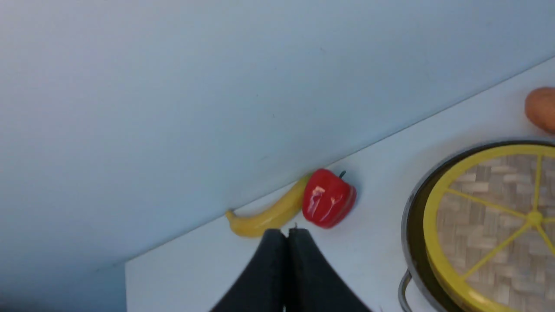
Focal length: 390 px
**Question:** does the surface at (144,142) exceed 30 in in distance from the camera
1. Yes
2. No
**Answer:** 2

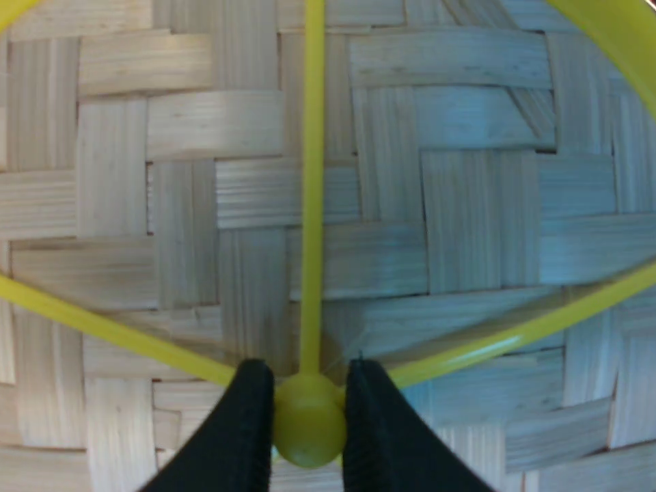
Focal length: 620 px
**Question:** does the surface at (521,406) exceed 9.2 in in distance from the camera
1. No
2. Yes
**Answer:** 1

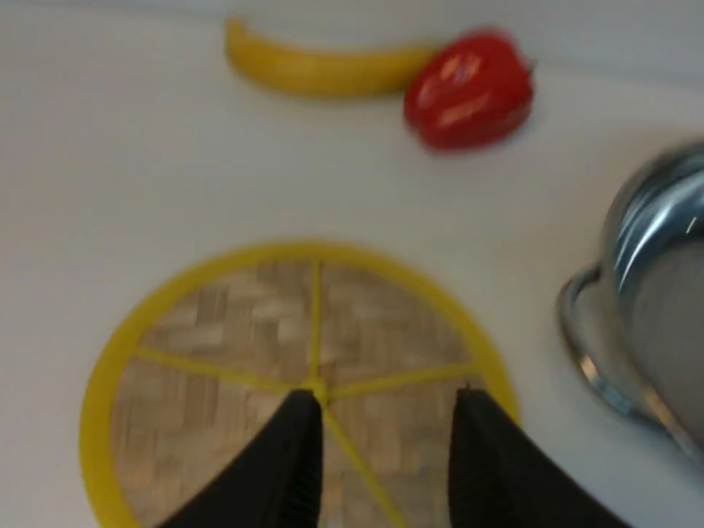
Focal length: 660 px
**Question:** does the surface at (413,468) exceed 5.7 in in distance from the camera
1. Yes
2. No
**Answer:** 1

